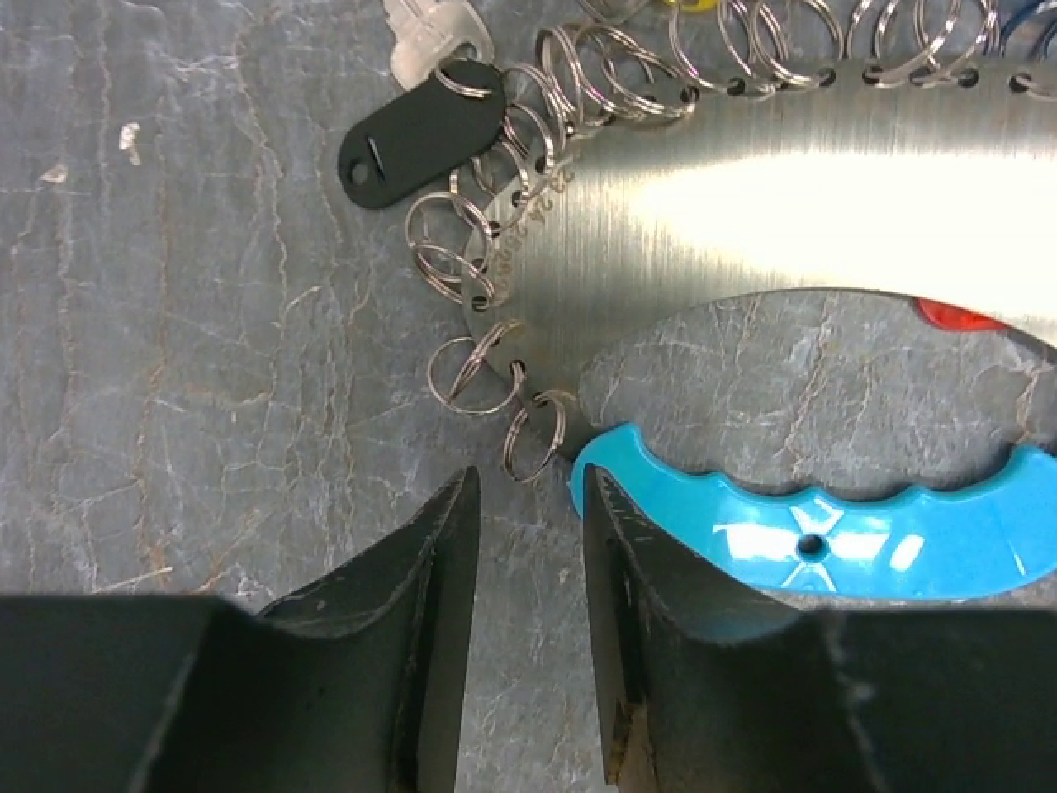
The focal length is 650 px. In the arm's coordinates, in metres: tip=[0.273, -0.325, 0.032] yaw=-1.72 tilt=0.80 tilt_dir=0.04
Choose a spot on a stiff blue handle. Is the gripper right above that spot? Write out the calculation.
Stiff blue handle: at (981, 541)
Where the gripper would land: (545, 464)
Offset right in the image ≈ 0.102 m
Offset up in the image ≈ -0.015 m
Image right, in the arm's axes = (cos(yaw), sin(yaw)) = (cos(-1.72), sin(-1.72)) = (-0.149, -0.989)
Image up, in the arm's axes = (-sin(yaw), cos(yaw)) = (0.989, -0.149)
Move = offset right * image right + offset up * image up = 0.102 * (-0.149, -0.989) + (-0.015) * (0.989, -0.149) = (-0.030, -0.099) m
New position = tip + move = (0.273, -0.325) + (-0.030, -0.099) = (0.243, -0.424) m
Distance to move = sqrt((-0.030)^2 + (-0.099)^2) = 0.103 m
Lined up (within 0.02 m)? 0.103 >= 0.02, so no
